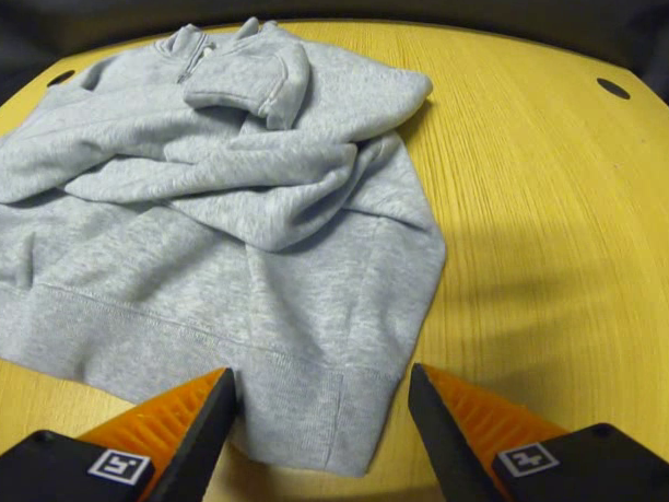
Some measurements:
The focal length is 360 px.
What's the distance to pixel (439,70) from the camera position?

Approximately 31.6cm.

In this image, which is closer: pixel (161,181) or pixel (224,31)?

Pixel (161,181).

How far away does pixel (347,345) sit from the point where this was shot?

Approximately 14.9cm.

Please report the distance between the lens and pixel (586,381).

Approximately 13.9cm.

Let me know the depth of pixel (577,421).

Approximately 12.6cm.

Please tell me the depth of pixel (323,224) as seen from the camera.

Approximately 19.1cm.

